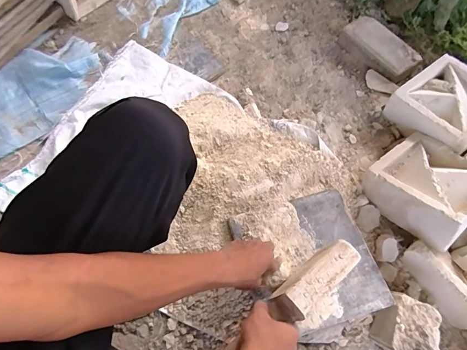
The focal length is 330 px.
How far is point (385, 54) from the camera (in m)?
0.916
